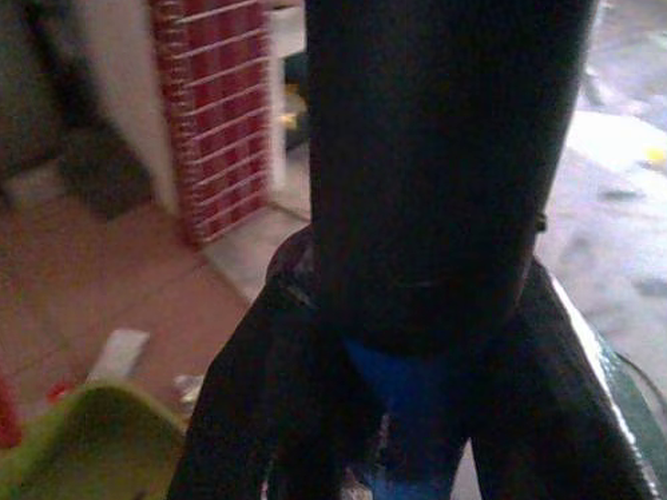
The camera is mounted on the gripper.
Input: Depth reading at the surface at (384, 488)?
A: 0.085 metres B: 0.059 metres
Output: A: 0.085 metres
Input: which one closer to camera, the surface at (233, 194) or the surface at (183, 151)?
A: the surface at (233, 194) B: the surface at (183, 151)
Output: B: the surface at (183, 151)
Input: Say how far the surface at (122, 362) is from the surface at (159, 423).
A: 0.237 metres B: 0.030 metres C: 0.120 metres D: 0.060 metres
Output: A: 0.237 metres
Input: need distance the surface at (233, 194) to the surface at (183, 151)
A: 0.092 metres B: 0.149 metres
Output: B: 0.149 metres
Input: When you look at this photo, can you tell me which of the two, the surface at (159, 423) or the surface at (288, 210), is positioned farther away from the camera that took it?
A: the surface at (159, 423) B: the surface at (288, 210)
Output: B: the surface at (288, 210)
Input: Please tell me the depth of the surface at (122, 362) as seen from the camera.
A: 0.304 metres B: 0.180 metres C: 0.866 metres D: 0.513 metres
Output: C: 0.866 metres
Input: Depth reading at the surface at (36, 70)?
A: 0.493 metres B: 0.260 metres C: 1.776 metres D: 0.935 metres
Output: D: 0.935 metres
